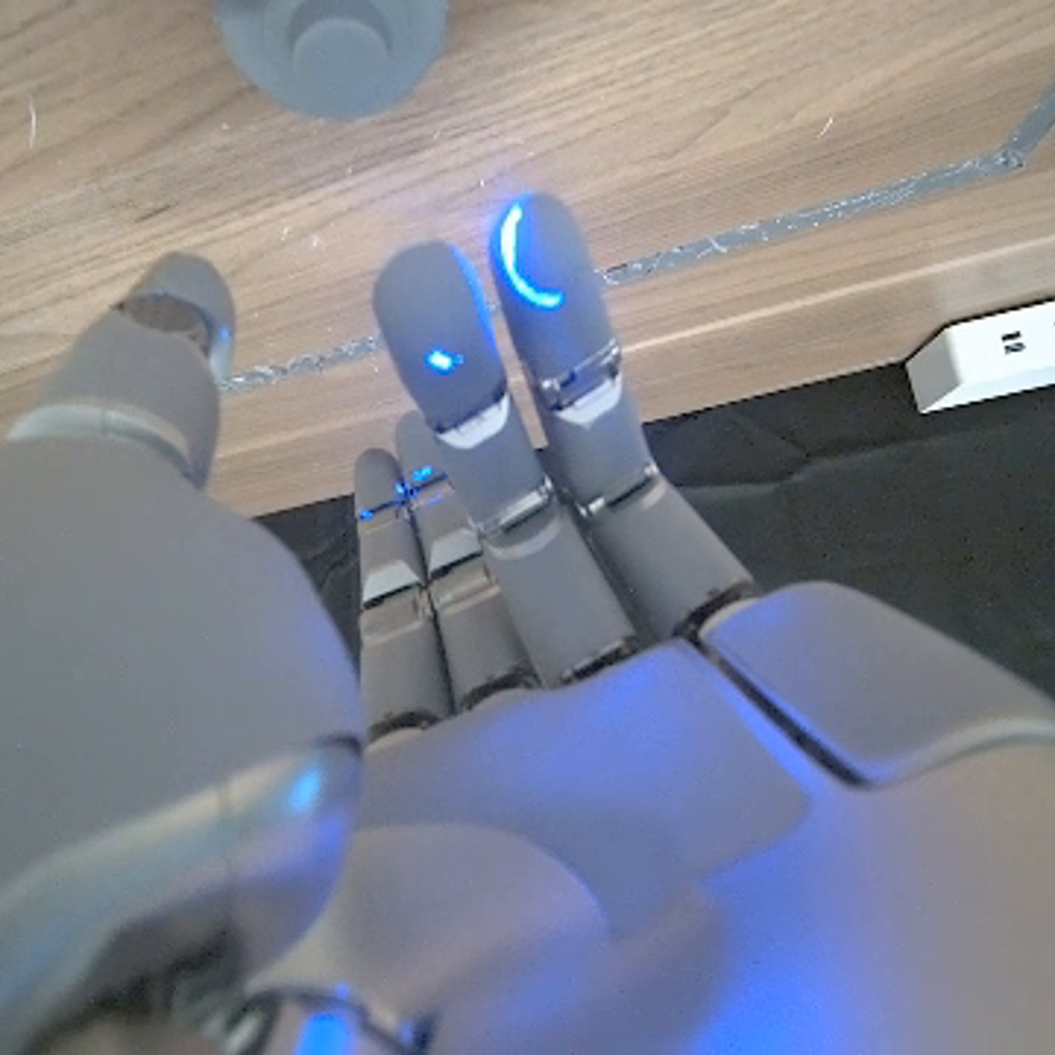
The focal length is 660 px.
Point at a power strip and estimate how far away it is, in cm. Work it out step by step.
Location: (1053, 341)
Edge pixels: (1030, 308), (1048, 385)
Size in the image = √((1048 − 1030)² + (385 − 308)²) = 79 px
Actual size ≈ 5.6 cm
Distance = focal length × actual size / size in the image = 660 × 5.6 / 79 = 46.8 cm
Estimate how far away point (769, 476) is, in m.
0.56
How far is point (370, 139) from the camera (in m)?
0.23
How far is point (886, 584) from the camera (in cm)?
52.6
